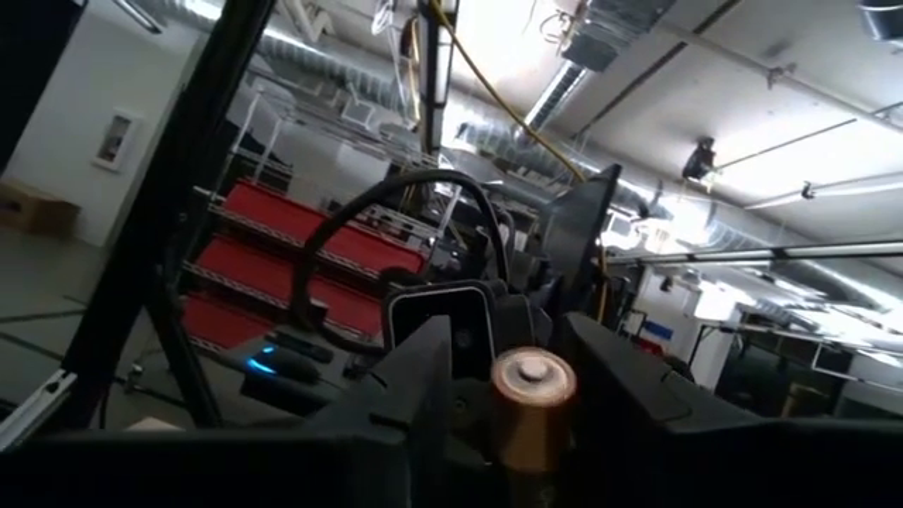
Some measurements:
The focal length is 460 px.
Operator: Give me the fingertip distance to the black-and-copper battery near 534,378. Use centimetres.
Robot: 2.3
